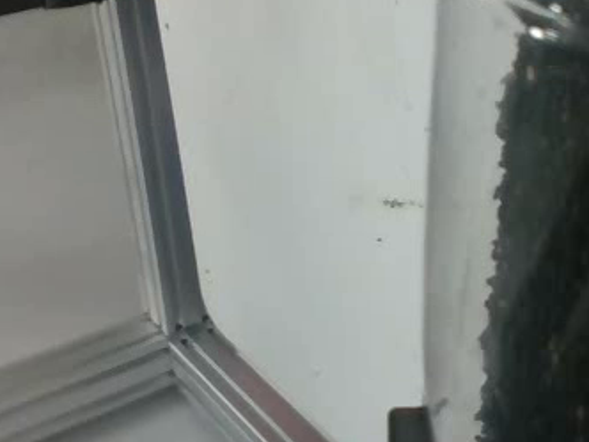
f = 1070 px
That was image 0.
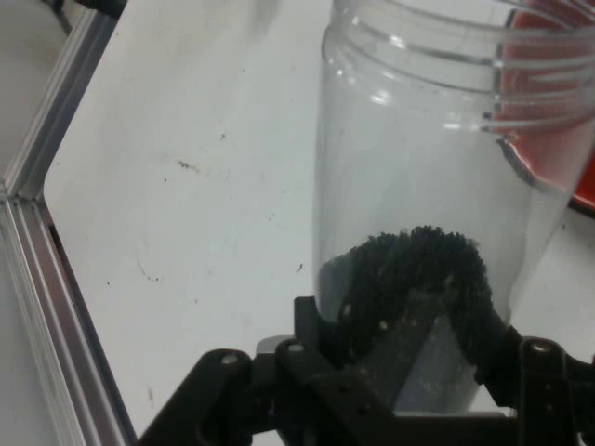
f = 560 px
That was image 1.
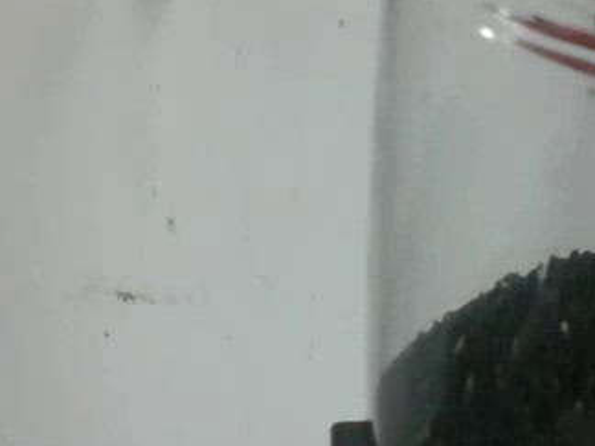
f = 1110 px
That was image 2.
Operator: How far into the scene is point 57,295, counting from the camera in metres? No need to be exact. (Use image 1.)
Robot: 0.8 meters.
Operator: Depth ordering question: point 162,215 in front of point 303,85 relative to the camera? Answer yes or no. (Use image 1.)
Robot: No.
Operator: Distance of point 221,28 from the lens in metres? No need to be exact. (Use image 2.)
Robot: 0.5 meters.
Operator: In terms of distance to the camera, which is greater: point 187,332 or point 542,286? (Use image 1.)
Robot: Point 187,332.
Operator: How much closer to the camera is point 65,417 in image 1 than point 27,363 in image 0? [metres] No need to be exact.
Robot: 0.4 meters.
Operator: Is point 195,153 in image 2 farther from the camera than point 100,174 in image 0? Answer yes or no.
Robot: No.
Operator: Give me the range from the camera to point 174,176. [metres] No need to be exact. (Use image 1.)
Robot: 0.6 meters.
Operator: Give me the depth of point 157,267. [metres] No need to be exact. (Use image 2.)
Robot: 0.5 meters.
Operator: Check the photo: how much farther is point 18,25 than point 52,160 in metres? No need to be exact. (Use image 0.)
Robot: 0.6 meters.
